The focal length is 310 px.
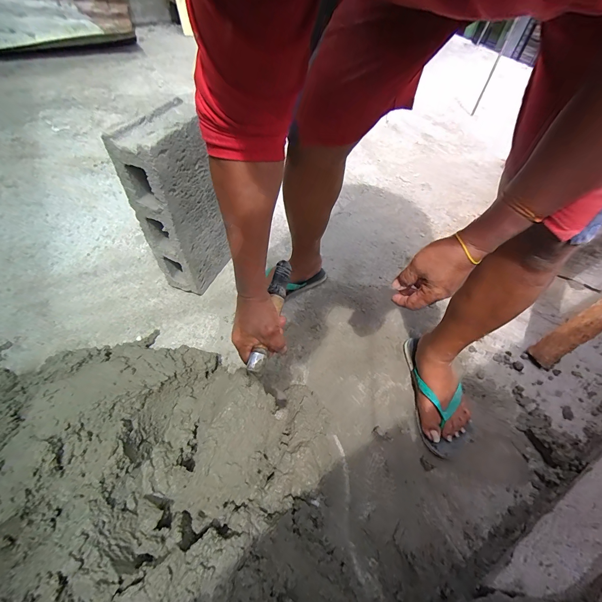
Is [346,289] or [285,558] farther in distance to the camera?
[346,289]

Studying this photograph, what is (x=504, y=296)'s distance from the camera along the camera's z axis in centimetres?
46.6

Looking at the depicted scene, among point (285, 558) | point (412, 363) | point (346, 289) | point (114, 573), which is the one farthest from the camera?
point (346, 289)

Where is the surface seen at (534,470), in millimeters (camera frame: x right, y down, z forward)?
(465, 337, 614)

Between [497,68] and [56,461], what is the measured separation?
7.330ft

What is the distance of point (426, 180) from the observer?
4.057ft

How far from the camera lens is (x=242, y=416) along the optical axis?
16.17 inches

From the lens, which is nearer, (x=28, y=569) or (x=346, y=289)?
(x=28, y=569)

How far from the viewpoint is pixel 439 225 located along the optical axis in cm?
106.7

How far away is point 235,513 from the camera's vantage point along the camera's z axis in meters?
0.46

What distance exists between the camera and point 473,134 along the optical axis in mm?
1542

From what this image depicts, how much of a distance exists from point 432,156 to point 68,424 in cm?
154.4

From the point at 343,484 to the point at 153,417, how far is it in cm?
37.2

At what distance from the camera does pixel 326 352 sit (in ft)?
2.43

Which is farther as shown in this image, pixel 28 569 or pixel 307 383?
pixel 307 383

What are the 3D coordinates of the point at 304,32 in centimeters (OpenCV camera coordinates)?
(0.3, -22.1, 25.5)

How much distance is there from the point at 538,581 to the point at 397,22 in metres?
0.73

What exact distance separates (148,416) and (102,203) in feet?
2.60

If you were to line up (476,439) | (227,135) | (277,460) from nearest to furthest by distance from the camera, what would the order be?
(227,135) → (277,460) → (476,439)

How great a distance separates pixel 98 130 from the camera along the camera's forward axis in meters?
1.27

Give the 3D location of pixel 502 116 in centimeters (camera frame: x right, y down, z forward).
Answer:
(102.9, -93.9, 157.5)

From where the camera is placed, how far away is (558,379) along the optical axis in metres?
0.74

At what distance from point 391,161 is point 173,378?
46.81 inches
